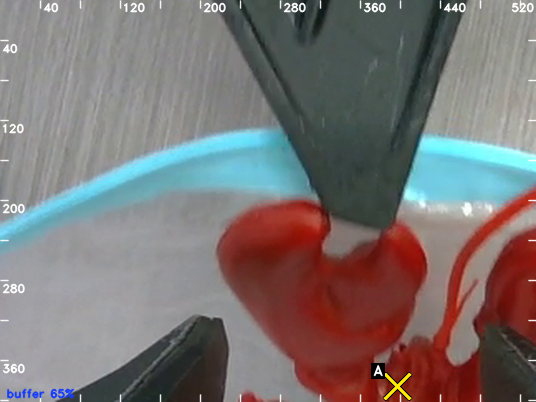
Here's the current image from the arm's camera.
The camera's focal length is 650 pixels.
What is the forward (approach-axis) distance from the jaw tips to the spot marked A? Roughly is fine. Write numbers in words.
Two centimetres.
